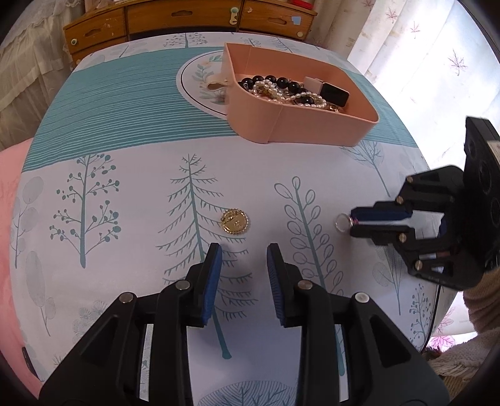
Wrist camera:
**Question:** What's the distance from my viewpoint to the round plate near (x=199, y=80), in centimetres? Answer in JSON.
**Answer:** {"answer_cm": 20.8}

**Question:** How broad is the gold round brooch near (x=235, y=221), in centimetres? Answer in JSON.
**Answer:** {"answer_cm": 2.0}

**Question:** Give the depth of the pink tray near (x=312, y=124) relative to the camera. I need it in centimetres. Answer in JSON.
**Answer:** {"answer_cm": 16.2}

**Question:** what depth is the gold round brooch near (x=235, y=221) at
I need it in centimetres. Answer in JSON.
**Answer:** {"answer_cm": 13.7}

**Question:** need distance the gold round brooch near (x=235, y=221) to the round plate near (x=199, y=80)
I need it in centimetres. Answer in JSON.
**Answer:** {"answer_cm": 18.7}

